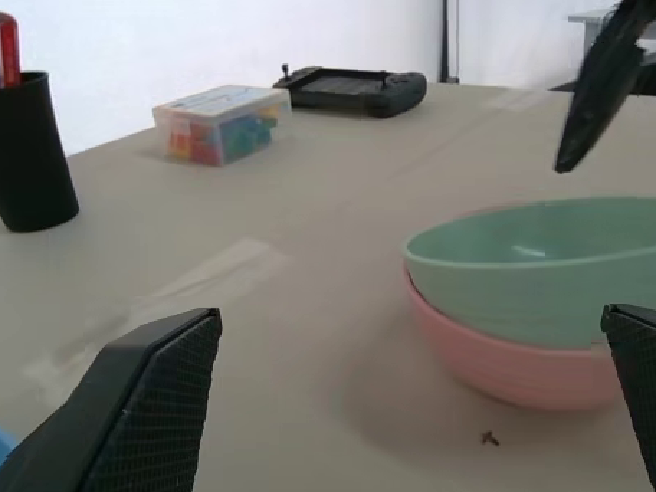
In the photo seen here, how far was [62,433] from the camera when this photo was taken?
63mm

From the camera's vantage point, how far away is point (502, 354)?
0.737 ft

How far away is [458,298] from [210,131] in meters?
0.459

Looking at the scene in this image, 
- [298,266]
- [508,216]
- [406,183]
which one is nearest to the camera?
[508,216]

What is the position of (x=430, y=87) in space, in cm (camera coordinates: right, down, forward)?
(15.4, -23.6, 85.1)

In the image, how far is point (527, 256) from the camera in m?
0.313

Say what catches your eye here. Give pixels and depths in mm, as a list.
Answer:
- pink bowl [514, 358]: 222 mm

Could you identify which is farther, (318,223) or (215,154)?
(215,154)

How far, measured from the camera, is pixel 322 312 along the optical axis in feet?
1.137

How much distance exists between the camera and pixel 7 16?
47.4 cm

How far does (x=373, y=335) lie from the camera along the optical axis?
0.316 metres

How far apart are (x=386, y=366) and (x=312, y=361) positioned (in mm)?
41

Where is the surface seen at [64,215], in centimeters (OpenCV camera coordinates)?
(-24.5, -2.8, 54.3)

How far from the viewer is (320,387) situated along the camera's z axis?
0.285 metres

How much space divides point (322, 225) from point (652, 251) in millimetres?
299

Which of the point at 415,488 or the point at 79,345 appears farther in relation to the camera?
the point at 79,345

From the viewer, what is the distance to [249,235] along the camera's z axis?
18.40 inches

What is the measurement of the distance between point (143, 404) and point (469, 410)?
0.695 feet
